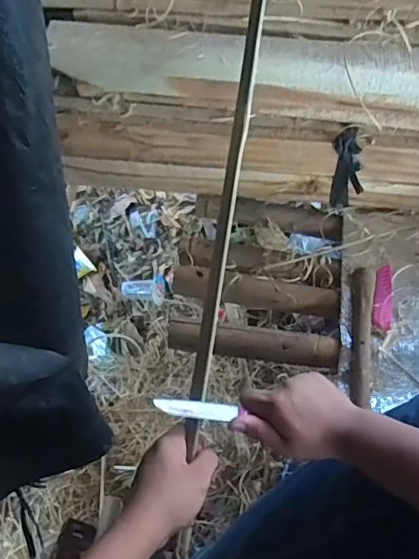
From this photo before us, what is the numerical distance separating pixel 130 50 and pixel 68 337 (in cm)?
34.0

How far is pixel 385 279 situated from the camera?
2.353 ft

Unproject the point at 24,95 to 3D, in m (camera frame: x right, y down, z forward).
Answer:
(-0.140, -0.133, 0.453)

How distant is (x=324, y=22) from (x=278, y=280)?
12.29 inches

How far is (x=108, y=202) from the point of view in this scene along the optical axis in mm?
1446

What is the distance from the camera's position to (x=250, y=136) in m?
0.73

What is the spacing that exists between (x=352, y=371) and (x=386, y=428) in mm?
210

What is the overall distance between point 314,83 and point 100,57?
0.833 feet

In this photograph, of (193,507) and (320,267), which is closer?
(193,507)

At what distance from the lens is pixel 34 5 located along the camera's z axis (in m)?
0.44

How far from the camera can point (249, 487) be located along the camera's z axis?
943 mm

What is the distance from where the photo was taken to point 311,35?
70.4 centimetres

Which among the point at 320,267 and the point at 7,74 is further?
the point at 320,267

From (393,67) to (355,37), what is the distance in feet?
0.21

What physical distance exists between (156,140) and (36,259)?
0.29 metres

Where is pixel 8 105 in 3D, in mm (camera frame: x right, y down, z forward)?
(-151, -124, 449)

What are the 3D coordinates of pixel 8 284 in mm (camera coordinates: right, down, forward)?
(-186, 11, 507)

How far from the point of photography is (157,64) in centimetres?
68.3

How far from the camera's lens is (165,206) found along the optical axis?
1.44 metres

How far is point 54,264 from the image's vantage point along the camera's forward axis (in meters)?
0.54
